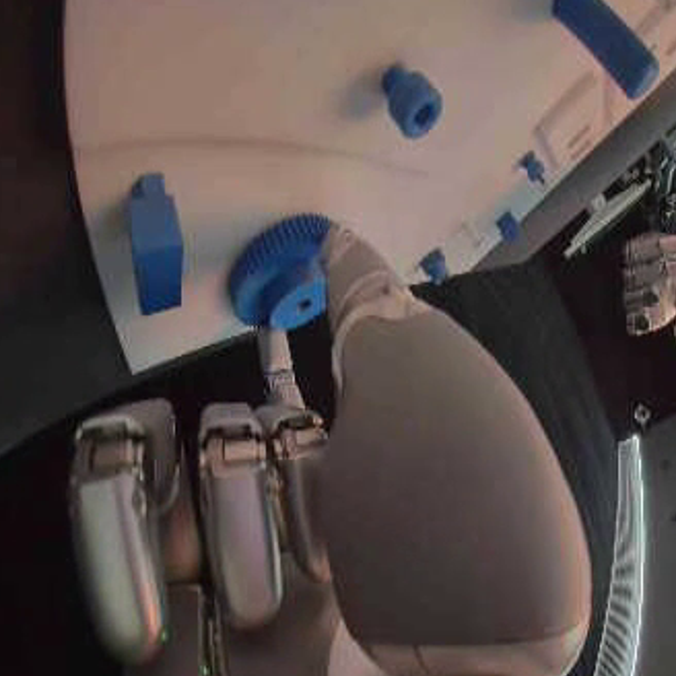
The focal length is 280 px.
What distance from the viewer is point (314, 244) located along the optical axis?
115mm

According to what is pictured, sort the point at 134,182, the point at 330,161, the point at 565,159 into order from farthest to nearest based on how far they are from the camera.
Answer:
1. the point at 565,159
2. the point at 330,161
3. the point at 134,182

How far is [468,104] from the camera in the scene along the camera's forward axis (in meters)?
0.09

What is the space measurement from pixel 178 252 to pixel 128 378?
0.11 meters

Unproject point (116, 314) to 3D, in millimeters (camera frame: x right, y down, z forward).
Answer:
(-90, -10, 93)

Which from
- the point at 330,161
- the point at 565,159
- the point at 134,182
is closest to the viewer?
the point at 134,182

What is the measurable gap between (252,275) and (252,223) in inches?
0.66

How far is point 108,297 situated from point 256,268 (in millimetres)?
59

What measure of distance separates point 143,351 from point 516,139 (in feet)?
0.76

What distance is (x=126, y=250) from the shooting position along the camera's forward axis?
7.7 cm

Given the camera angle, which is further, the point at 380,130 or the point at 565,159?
the point at 565,159

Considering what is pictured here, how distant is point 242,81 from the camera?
0.165ft

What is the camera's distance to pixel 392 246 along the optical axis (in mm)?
183

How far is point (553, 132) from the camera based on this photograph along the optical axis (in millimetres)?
131

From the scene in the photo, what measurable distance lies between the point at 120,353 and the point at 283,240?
0.09m

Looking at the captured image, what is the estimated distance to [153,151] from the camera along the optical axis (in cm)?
5.7

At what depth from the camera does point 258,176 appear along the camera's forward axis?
85 millimetres

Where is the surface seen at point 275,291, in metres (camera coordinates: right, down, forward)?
(-0.027, -0.016, 0.118)

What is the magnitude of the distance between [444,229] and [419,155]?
0.341ft

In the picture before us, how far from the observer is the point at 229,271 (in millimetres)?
115

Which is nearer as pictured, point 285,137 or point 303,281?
point 285,137

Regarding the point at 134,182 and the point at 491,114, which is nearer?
the point at 134,182

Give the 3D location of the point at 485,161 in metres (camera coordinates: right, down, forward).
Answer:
(0.088, -0.090, 0.146)
